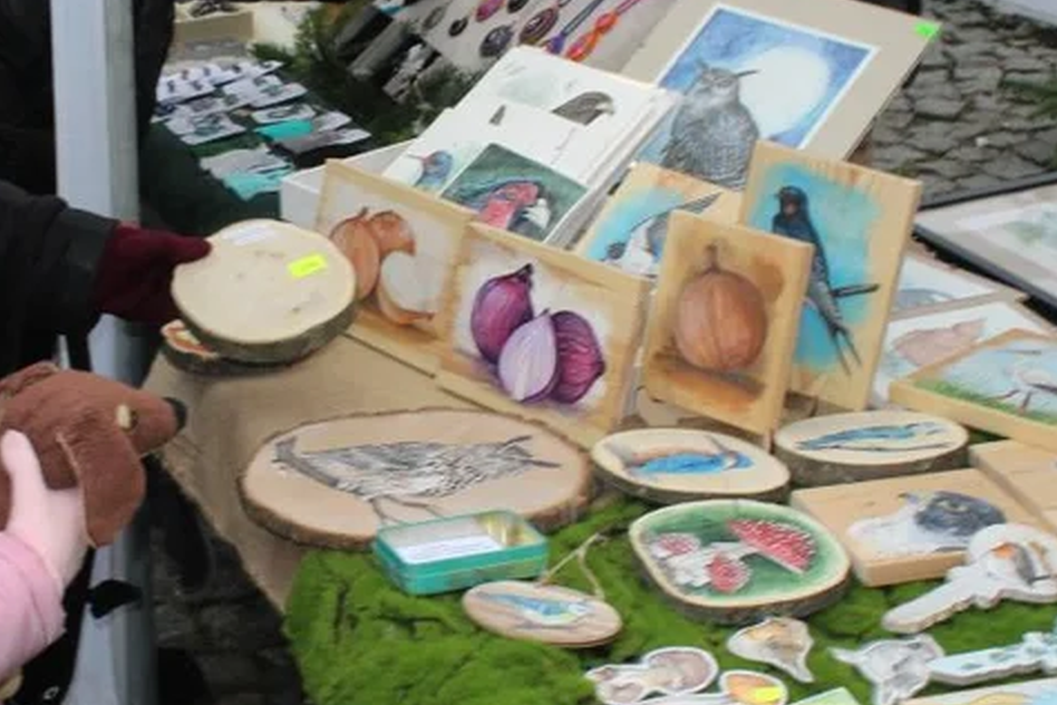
**Tell me if the point at x=870, y=699 is farther away than the point at x=429, y=480. Write 1 for yes and 0 for no.**
0

**How much distance separates the camera from the wooden slice coaster seen at x=411, y=476 (meters)?**
1.8 metres.

**Could you estimate how far the point at x=402, y=639 is from the camera (meters)?**
The point at x=402, y=639 sits about 1.6 metres away.

**What's the distance to the point at x=369, y=614 from the camera position (meters)?**
About 1.7 metres from the camera.

